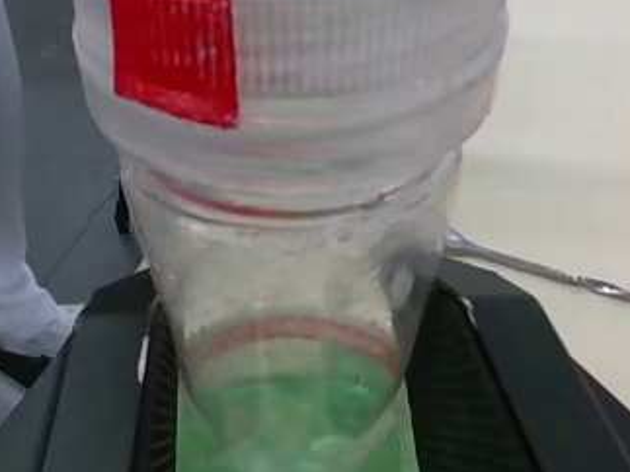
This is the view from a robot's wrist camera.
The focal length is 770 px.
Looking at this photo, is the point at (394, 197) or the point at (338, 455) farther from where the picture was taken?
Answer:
the point at (338, 455)
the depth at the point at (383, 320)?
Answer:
about 7.6 centimeters
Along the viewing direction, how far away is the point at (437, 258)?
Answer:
about 7.7 centimeters
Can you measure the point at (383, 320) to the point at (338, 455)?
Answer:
about 2.0 centimeters
